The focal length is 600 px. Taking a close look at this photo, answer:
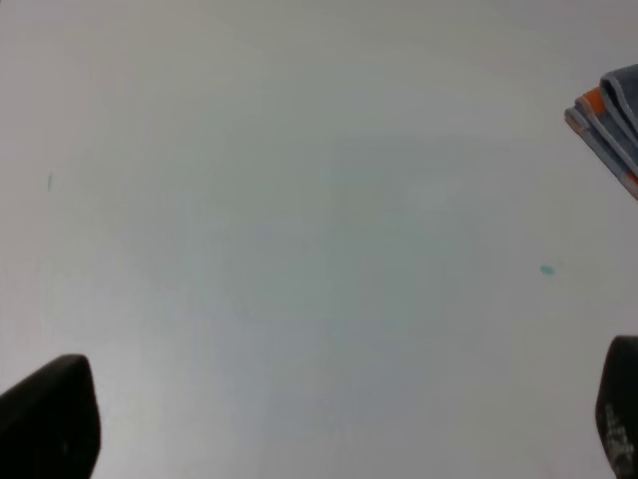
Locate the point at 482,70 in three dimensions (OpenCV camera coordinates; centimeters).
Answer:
(12.9, -13.0, 47.6)

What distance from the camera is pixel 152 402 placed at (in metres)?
0.337

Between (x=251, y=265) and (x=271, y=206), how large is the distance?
0.153ft

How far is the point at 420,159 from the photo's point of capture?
1.412ft

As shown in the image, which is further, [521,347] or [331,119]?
[331,119]

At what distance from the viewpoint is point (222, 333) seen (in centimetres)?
36.0

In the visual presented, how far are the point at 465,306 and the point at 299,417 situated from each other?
0.122 metres

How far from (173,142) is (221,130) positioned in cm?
3.5

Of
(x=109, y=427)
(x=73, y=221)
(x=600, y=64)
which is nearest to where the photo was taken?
(x=109, y=427)

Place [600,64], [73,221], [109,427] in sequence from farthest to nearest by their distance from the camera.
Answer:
1. [600,64]
2. [73,221]
3. [109,427]

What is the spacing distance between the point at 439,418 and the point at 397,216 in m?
0.134

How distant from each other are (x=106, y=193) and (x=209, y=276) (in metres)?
0.095

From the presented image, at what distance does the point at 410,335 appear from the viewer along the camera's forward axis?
36.4 centimetres

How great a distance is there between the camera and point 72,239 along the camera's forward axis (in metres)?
0.386

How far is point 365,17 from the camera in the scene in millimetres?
501

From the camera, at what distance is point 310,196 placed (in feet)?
1.348

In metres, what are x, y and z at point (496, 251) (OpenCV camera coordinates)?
(0.116, 0.009, 0.395)

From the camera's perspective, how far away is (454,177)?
42.4 centimetres

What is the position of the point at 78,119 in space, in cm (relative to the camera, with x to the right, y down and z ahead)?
(-17.0, -8.4, 43.5)

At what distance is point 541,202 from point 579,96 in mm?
106

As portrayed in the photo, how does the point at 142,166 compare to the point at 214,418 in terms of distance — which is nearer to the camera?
the point at 214,418

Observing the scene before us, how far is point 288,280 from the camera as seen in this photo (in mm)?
378
